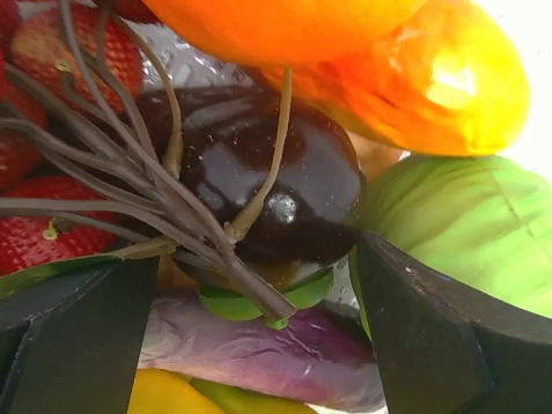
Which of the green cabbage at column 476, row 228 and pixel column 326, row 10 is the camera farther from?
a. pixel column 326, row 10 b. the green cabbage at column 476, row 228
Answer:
b
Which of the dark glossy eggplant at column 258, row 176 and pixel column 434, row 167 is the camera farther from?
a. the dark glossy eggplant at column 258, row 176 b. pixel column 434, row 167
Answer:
b
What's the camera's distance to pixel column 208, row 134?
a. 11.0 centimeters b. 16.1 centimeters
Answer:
a
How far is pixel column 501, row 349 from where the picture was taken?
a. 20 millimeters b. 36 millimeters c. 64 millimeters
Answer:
c
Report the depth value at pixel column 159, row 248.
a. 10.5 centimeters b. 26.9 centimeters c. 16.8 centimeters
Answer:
a
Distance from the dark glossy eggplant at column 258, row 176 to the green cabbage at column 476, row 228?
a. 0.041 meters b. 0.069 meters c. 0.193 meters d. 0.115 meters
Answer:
b
